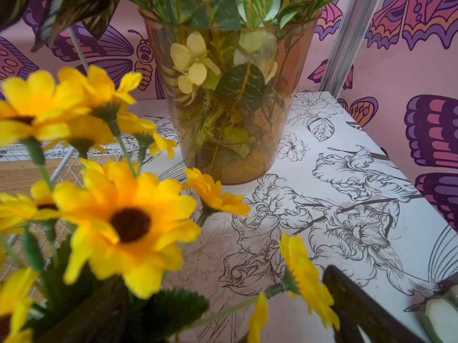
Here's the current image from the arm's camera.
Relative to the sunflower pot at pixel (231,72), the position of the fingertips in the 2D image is lower.
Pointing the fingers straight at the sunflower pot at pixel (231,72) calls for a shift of 0.1 inches to the right and 3.3 inches up.
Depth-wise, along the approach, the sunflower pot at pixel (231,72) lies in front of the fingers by 4.1 inches.
